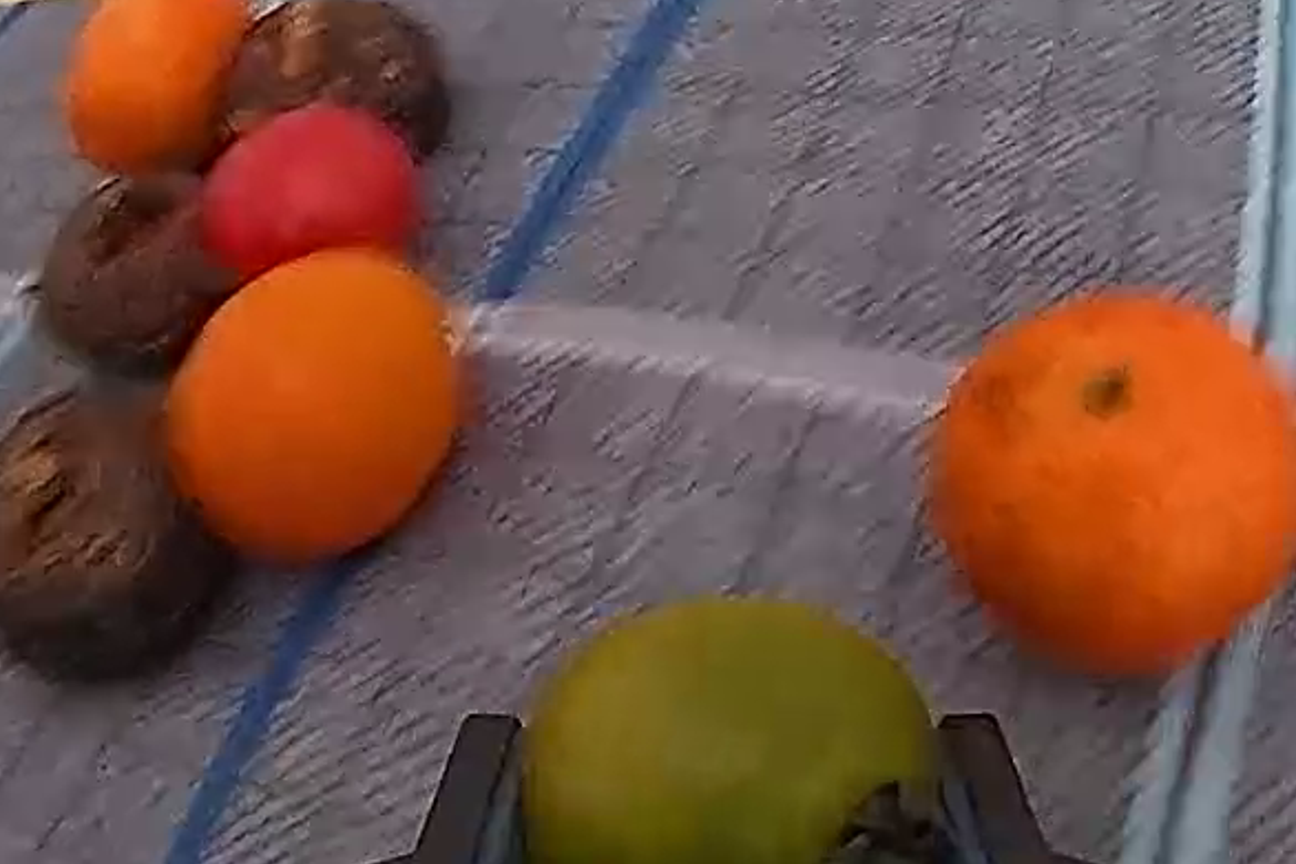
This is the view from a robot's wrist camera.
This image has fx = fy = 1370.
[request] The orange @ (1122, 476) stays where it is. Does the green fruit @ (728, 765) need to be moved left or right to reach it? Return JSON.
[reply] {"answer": "right"}
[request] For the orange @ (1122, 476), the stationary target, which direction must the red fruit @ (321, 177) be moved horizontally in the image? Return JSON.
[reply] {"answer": "right"}
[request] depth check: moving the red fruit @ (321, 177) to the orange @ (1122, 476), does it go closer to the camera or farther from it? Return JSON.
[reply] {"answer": "closer"}
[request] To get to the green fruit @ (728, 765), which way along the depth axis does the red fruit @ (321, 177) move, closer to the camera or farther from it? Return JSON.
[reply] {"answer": "closer"}
